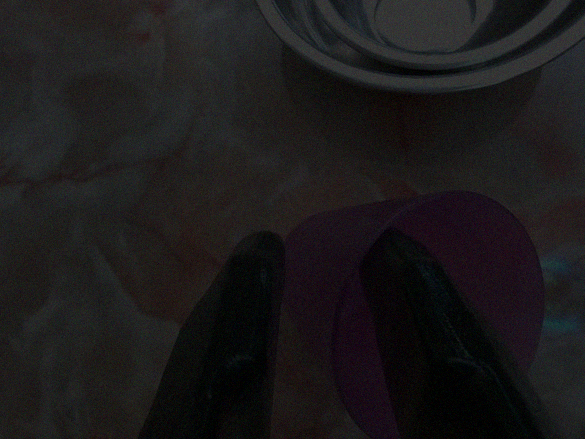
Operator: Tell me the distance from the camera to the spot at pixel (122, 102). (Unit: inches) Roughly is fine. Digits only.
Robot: 9
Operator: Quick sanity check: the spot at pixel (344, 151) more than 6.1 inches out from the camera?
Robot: Yes.
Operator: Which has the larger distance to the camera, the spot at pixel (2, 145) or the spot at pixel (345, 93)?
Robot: spot at pixel (2, 145)
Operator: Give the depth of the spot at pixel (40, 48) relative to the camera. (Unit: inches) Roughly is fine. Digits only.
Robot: 10
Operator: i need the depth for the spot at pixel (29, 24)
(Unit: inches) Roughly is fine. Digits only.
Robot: 11
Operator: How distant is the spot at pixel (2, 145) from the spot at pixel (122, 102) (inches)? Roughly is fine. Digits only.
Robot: 4
